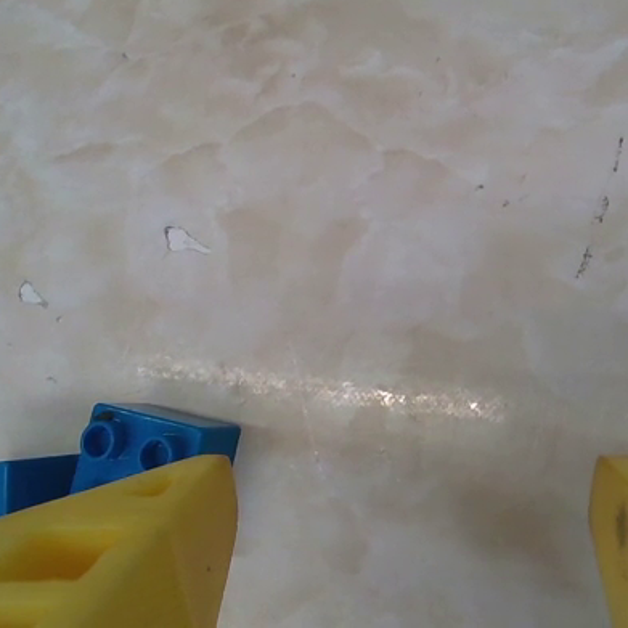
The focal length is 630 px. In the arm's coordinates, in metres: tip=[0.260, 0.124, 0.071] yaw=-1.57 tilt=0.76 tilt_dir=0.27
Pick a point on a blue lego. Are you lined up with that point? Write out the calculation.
Blue lego: at (126, 439)
Going straight down, the gripper lands at: (474, 465)
Error right in the image: about -0.082 m
Error up in the image: about 0.006 m
Image right, in the arm's axes = (cos(yaw), sin(yaw)) = (cos(-1.57), sin(-1.57)) = (0.001, -1.000)
Image up, in the arm's axes = (-sin(yaw), cos(yaw)) = (1.000, 0.001)
Move = error right * image right + error up * image up = -0.082 * (0.001, -1.000) + 0.006 * (1.000, 0.001) = (0.006, 0.082) m
New position = tip + move = (0.260, 0.124) + (0.006, 0.082) = (0.266, 0.206) m
Length of the move = sqrt(0.006^2 + 0.082^2) = 0.082 m
Lined up (within 0.02 m)? 0.082 >= 0.02, so no
